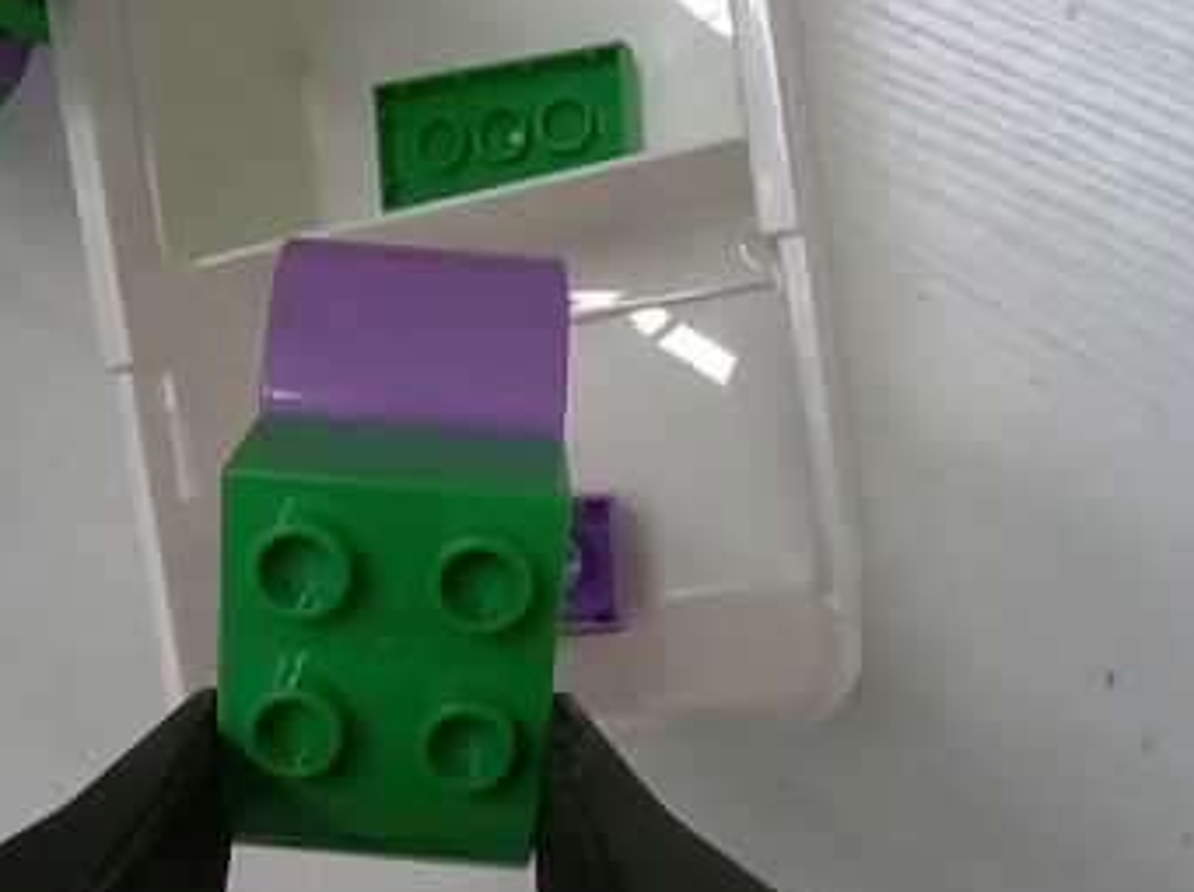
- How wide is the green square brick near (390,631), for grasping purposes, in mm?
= 31
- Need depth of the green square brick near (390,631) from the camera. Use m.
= 0.128
